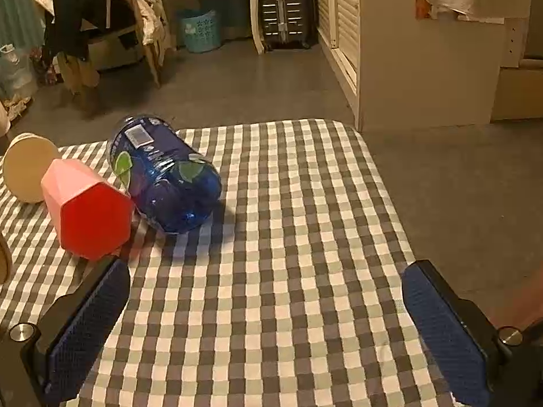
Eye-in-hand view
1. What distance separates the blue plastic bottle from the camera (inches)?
About 9.6 inches.
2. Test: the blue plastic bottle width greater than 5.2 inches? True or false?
False.
